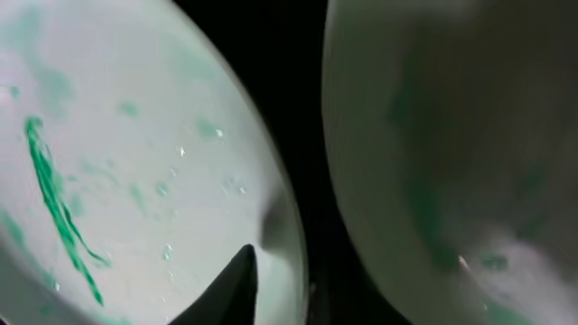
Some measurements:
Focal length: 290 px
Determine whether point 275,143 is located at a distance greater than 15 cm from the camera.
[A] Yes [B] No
B
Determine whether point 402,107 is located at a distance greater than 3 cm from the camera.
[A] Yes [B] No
A
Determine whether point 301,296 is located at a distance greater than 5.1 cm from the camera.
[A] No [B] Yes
B
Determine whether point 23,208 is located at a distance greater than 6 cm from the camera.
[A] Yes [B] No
A
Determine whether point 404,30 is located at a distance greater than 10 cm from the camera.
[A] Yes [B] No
B
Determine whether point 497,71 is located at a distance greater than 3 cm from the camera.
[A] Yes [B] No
A
